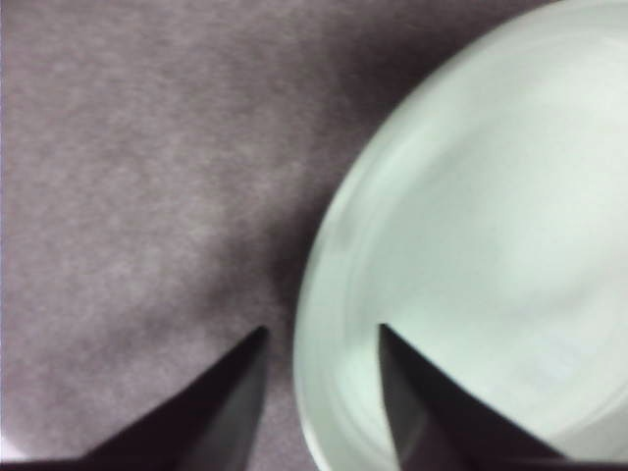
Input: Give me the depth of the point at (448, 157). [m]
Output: 0.134 m.
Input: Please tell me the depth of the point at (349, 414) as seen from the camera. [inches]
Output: 5.5 in.
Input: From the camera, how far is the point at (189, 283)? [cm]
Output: 13.6 cm.
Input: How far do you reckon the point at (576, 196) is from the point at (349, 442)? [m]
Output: 0.115 m.
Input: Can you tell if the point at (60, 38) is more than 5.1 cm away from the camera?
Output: Yes.
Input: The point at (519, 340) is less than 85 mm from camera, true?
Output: No.
